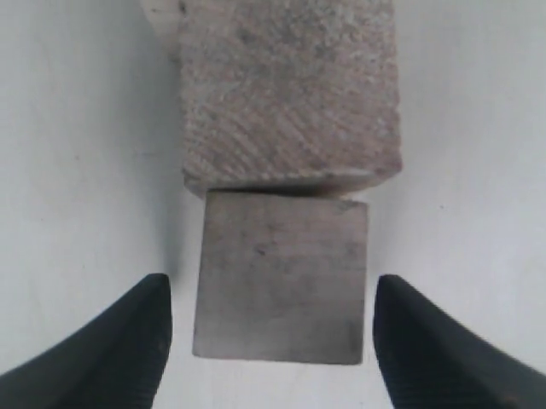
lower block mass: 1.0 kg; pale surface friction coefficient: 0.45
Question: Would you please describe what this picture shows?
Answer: Two brownish-grey blocks sit one above the other in the view on a pale surface, with two dark, blurry gripper fingers at the lower left and right.

Question: Check: the point near (280,278) nearer than 6 cm to camera? True or false?
Answer: False

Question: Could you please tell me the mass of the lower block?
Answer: The lower block's mass is given as 1.0 kg.

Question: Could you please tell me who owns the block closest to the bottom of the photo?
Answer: I'm sorry, but the photo can't tell me who owns it.

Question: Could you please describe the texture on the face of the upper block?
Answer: It has a mottled, speckled look with fine streaks.

